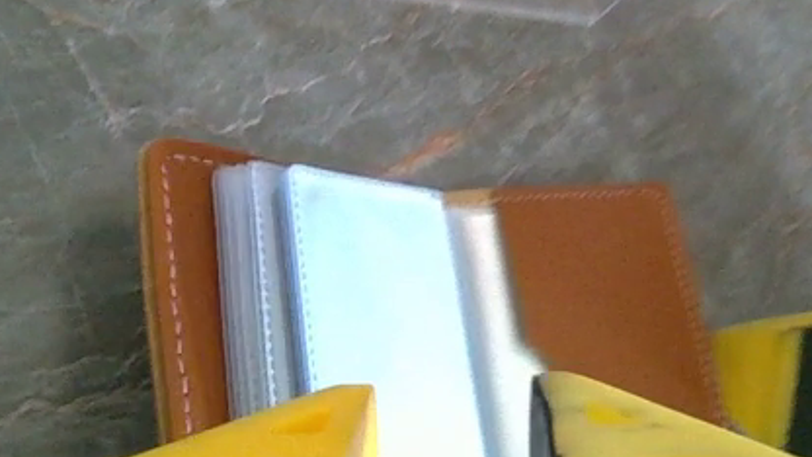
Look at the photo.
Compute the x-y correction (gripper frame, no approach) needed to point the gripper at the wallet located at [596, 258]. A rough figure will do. Move 4 centimetres right and 5 centimetres down.
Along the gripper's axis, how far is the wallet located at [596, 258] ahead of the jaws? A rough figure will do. Roughly 10 centimetres.
